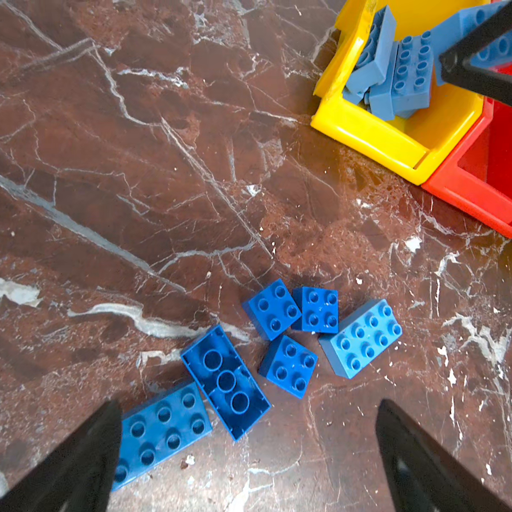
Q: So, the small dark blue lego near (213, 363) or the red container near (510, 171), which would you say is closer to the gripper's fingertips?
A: The small dark blue lego
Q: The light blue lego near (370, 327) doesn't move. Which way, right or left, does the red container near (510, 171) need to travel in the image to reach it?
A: Left
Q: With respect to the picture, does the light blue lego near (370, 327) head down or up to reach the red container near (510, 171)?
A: Up
